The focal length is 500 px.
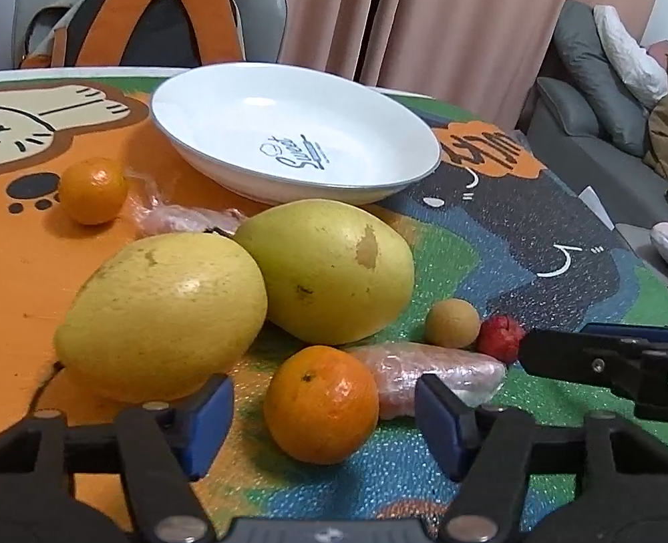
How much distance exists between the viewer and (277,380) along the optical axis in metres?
0.18

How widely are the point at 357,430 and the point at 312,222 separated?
0.275 ft

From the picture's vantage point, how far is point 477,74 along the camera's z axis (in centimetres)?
183.1

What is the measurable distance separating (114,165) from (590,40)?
223.7 centimetres

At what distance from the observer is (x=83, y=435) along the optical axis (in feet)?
0.29

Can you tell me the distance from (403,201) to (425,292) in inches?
3.87

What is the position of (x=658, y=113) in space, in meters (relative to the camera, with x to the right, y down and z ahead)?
(1.359, -0.651, 1.676)

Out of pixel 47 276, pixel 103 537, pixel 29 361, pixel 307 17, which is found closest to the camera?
pixel 103 537

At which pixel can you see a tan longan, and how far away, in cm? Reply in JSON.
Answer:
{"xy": [453, 323], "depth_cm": 23.5}

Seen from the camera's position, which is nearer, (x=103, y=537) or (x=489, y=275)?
(x=103, y=537)

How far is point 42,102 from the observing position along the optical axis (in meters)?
0.37

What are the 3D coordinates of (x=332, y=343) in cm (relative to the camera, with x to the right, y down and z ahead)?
(-0.1, 3.2, 21.7)

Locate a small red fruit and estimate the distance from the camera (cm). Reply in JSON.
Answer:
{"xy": [501, 336], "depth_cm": 23.7}

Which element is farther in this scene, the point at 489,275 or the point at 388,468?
the point at 489,275

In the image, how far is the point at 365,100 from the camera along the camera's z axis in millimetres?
409

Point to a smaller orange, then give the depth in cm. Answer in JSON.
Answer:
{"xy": [93, 190], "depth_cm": 24.1}

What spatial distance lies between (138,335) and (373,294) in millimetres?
95

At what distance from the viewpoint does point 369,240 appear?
0.661ft

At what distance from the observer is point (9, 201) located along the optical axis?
0.26 metres

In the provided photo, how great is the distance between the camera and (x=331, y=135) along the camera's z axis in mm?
399

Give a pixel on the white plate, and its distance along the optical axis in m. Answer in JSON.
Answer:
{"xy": [296, 141], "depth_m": 0.377}
